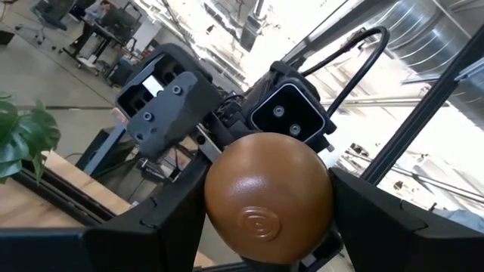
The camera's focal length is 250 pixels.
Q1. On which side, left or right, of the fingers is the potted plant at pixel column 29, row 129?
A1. Left.

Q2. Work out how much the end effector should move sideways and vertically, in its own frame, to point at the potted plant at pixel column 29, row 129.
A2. 33.7 cm left, then 5.8 cm down.

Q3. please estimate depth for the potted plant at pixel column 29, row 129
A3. 36.7 cm.

